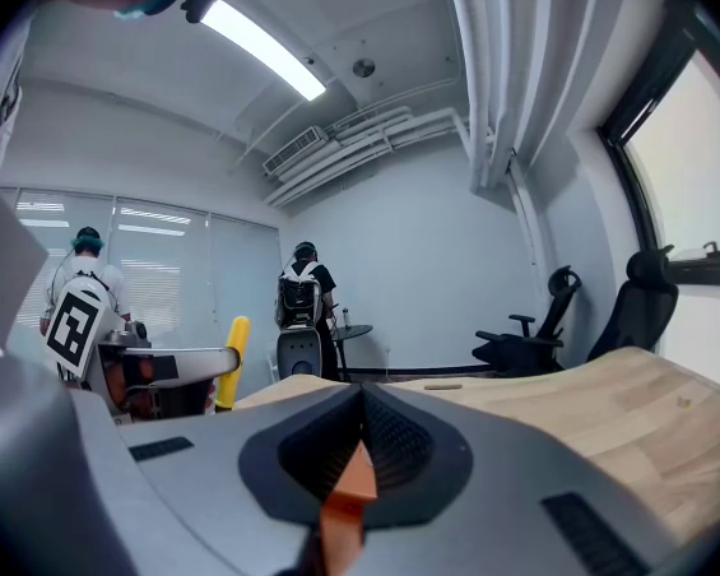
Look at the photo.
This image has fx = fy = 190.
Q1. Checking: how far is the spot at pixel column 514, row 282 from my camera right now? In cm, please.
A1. 160.9 centimetres

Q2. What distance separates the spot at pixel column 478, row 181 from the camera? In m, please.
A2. 1.547 metres

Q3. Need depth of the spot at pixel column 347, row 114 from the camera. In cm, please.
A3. 191.6 centimetres

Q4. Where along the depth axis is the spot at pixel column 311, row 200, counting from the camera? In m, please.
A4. 2.761 metres

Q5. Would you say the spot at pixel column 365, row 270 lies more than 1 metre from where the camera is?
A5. Yes

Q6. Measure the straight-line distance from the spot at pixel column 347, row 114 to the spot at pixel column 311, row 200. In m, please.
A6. 1.320 metres

